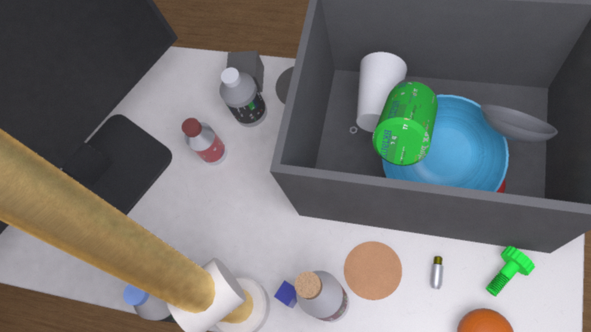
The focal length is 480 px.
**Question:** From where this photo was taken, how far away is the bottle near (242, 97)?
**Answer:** 31.7 in

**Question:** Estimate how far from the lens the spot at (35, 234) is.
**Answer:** 15.0 in

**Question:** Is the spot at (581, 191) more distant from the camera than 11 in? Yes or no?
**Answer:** Yes

